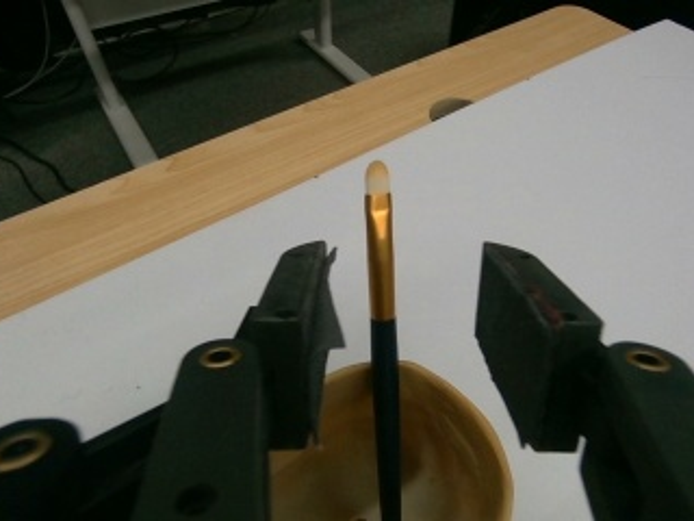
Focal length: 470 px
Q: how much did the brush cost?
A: can't tell from the photo
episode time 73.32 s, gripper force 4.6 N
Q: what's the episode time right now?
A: The episode time is 73.32 s.
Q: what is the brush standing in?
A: a tan, rounded container
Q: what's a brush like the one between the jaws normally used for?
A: It's normally used for applying paint or makeup.
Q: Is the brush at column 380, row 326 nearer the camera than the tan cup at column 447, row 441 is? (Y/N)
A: Y
